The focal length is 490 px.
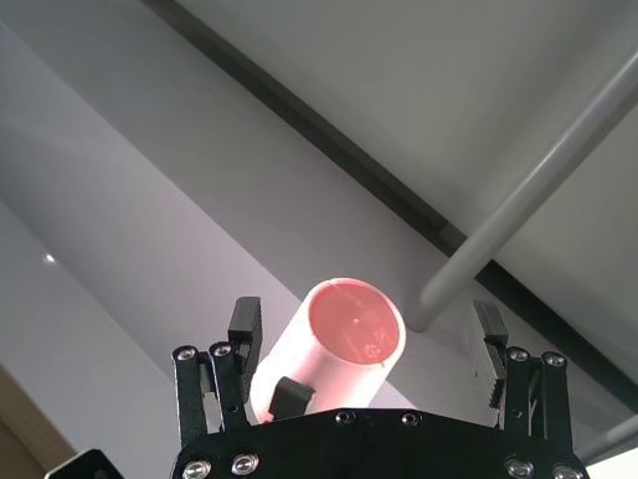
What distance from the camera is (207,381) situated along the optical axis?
5.69 inches

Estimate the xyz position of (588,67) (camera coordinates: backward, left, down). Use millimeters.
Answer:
(-723, -405, -258)

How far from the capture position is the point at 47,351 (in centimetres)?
111.2

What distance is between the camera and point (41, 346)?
1.115m

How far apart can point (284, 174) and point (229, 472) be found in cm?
90.9

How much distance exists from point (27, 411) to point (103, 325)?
0.234 meters

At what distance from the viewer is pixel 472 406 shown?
748mm

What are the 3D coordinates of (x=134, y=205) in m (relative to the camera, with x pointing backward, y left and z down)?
(-0.948, 0.354, -0.065)

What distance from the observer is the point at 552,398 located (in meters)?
0.130

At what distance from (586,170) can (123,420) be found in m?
1.037

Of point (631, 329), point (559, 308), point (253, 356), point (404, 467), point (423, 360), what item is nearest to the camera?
point (404, 467)

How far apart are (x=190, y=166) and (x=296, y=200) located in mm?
203

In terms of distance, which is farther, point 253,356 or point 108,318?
point 108,318

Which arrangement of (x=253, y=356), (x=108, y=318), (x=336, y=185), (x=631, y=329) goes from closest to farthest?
(x=253, y=356)
(x=631, y=329)
(x=336, y=185)
(x=108, y=318)

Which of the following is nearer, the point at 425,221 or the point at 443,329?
the point at 443,329

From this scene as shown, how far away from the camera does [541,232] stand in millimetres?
858

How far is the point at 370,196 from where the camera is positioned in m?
1.055

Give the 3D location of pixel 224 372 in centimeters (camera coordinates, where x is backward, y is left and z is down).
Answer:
(-14.1, 2.7, 3.9)

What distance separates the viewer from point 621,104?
0.548m

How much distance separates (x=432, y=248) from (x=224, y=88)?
0.589 meters

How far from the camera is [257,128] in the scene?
1068 mm

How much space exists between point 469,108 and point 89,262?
90.2 cm

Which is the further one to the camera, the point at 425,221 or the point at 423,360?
the point at 425,221
